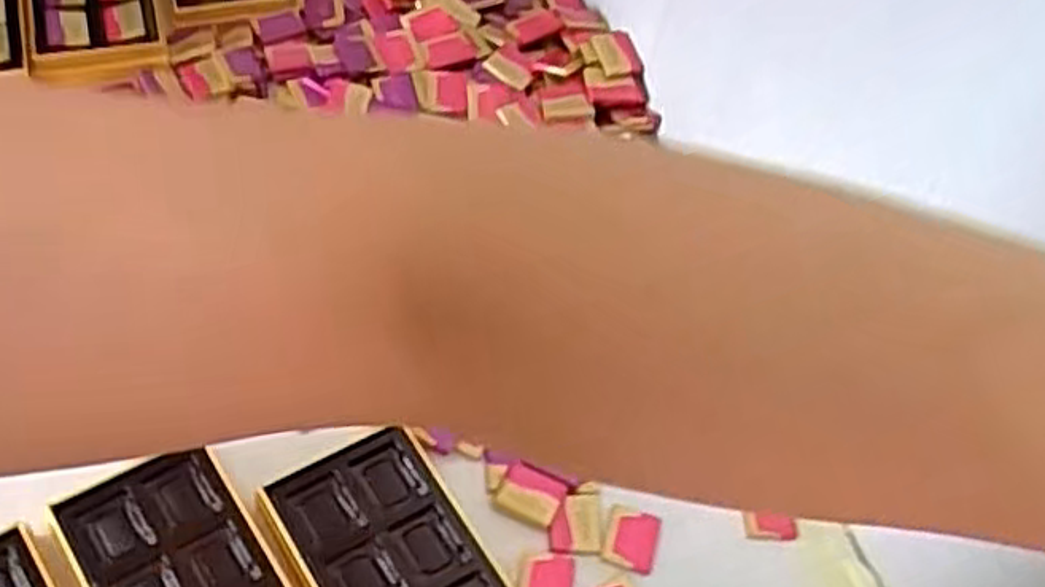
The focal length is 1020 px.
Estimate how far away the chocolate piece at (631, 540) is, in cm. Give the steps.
Edge pixels: (641, 511), (629, 571)
True size ≈ 3.8 cm
Apparent size = sqrt((641 - 629)^2 + (571 - 511)^2) = 61 px
Distance from the camera = focal length * true size / apparent size = 1020 * 3.8 / 61 = 63.5 cm
